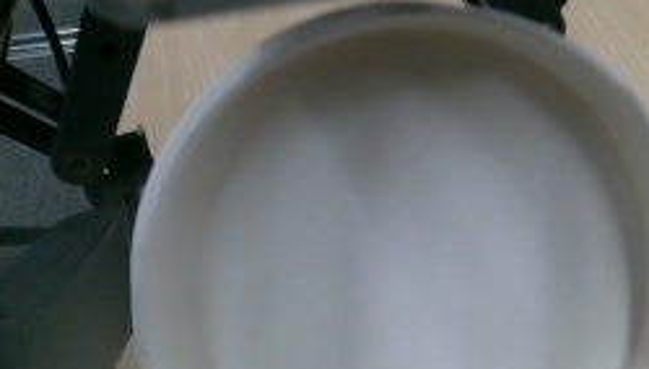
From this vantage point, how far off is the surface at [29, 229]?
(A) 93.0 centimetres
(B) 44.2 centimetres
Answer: B
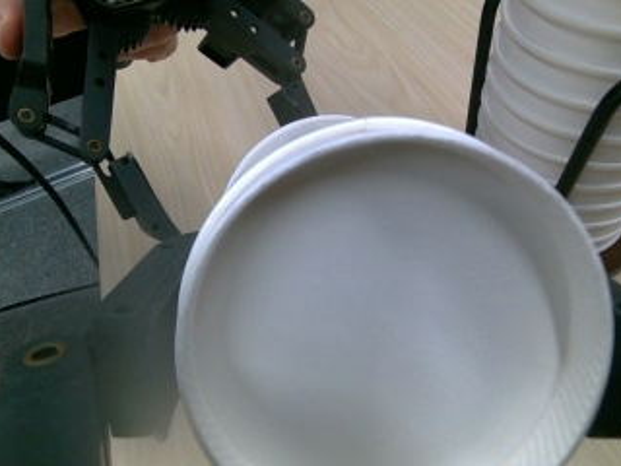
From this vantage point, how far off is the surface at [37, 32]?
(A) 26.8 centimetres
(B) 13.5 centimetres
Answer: B
